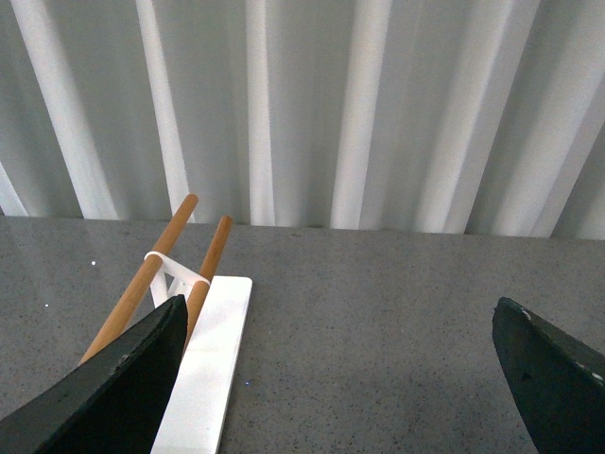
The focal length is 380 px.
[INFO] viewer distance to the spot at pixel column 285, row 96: 55.2 cm
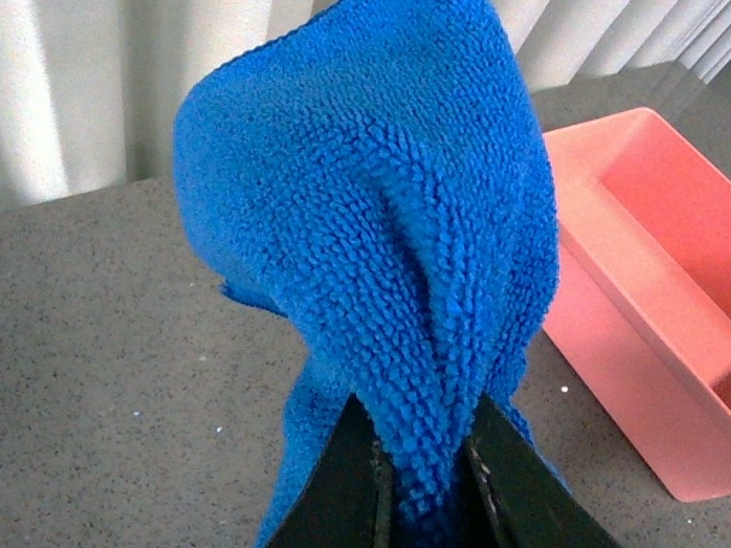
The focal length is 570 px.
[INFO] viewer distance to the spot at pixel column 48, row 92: 38.2 cm
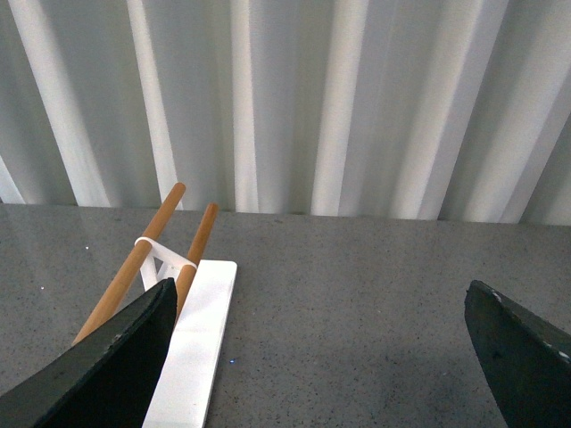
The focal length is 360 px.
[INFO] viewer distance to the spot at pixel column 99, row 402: 6.6 cm
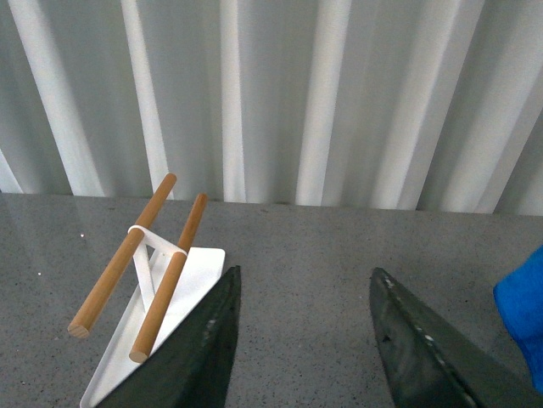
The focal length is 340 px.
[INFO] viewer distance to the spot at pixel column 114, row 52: 55.4 cm
